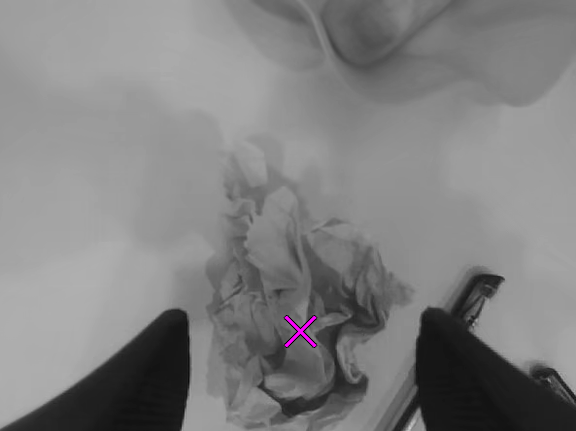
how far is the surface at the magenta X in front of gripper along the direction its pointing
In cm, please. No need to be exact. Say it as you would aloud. Three centimetres.
